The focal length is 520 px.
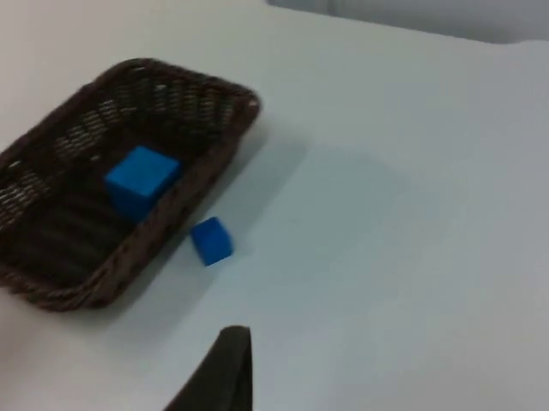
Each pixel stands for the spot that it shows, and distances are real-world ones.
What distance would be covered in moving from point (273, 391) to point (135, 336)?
0.426 feet

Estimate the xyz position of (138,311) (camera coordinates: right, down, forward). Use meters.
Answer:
(-0.120, 0.081, 0.465)

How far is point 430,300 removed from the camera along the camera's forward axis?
0.449 metres

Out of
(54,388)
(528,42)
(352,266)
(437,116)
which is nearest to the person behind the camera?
(54,388)

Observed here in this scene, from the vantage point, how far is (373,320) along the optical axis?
44.0 centimetres

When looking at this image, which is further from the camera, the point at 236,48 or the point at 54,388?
the point at 236,48

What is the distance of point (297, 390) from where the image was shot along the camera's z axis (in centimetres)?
40.6

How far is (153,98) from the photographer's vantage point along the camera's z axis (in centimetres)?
61.0

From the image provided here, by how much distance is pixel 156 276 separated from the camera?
1.601ft

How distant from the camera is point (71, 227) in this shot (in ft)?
1.726

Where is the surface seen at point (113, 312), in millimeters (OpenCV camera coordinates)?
(-142, 82, 466)

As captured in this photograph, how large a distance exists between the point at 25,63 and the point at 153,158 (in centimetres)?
38.4

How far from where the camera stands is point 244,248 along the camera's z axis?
50.1 centimetres

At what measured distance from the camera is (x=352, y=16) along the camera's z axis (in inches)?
30.92

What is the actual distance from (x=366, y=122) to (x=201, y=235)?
25.4 centimetres

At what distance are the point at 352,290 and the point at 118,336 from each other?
0.205 metres

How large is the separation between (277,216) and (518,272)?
0.739 feet

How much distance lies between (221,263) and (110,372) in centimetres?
13.4

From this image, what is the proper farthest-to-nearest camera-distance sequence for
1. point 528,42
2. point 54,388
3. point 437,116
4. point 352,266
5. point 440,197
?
point 528,42
point 437,116
point 440,197
point 352,266
point 54,388

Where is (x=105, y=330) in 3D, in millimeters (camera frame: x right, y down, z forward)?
(-146, 95, 455)

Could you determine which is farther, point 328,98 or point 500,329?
point 328,98

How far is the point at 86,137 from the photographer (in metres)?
0.572

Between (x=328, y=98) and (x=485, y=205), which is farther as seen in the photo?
(x=328, y=98)
